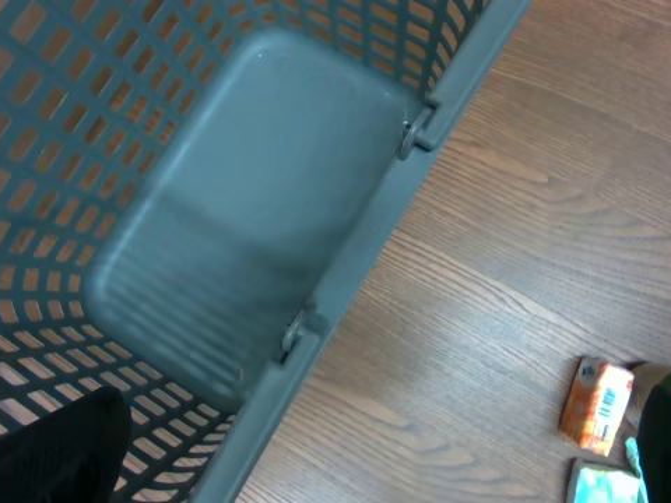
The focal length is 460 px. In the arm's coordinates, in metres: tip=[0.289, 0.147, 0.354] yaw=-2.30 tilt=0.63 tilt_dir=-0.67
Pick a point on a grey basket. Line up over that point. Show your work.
Grey basket: at (181, 147)
Going straight down, the gripper lands at: (386, 349)
Offset right in the image ≈ -0.210 m
Offset up in the image ≈ 0.201 m
Image right, in the arm's axes = (cos(yaw), sin(yaw)) = (cos(-2.30), sin(-2.30)) = (-0.666, -0.746)
Image up, in the arm's axes = (-sin(yaw), cos(yaw)) = (0.746, -0.666)
Move = offset right × image right + offset up × image up = -0.210 × (-0.666, -0.746) + 0.201 × (0.746, -0.666) = (0.290, 0.023) m
Goal = tip + move = (0.289, 0.147) + (0.290, 0.023) = (0.579, 0.170) m
Length of the move = √(0.290² + 0.023²) = 0.291 m
Already lined up (within 0.02 m)? 0.291 ≥ 0.02, so no
